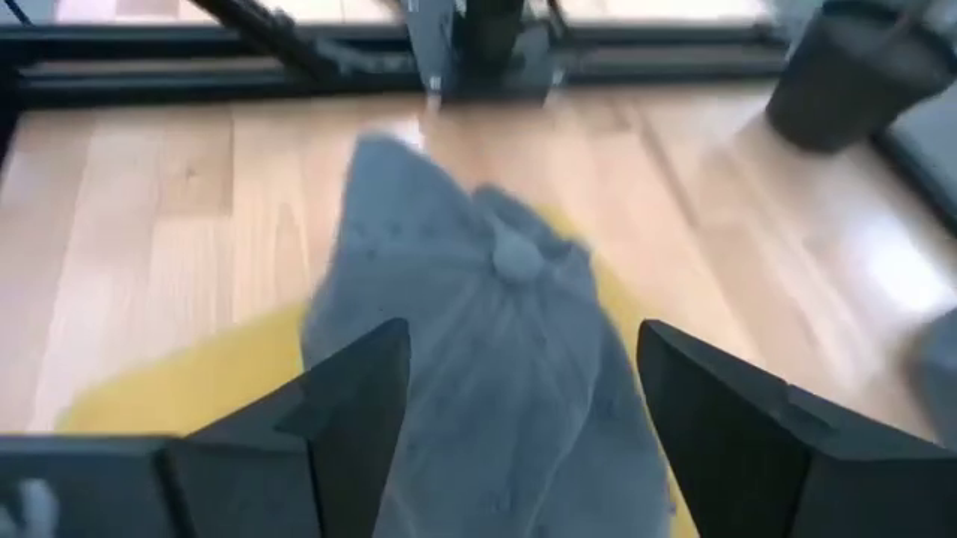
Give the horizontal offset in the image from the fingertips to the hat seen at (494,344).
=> 0.6 cm to the left
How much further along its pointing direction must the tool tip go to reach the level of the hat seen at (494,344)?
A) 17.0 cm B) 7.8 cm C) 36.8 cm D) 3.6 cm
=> D
